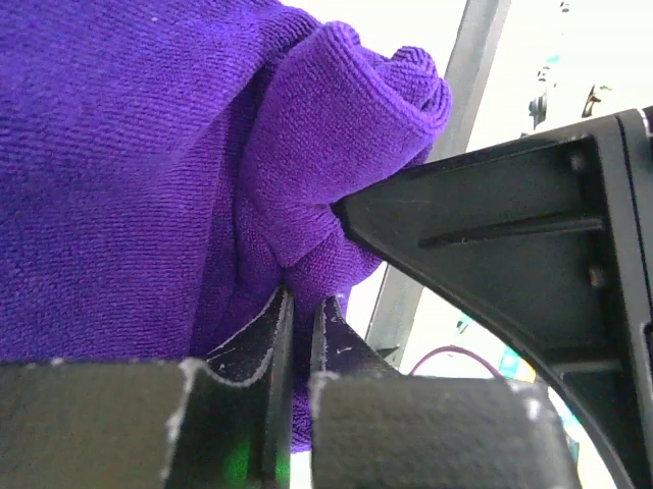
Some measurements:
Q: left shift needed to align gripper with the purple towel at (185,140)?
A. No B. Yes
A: B. Yes
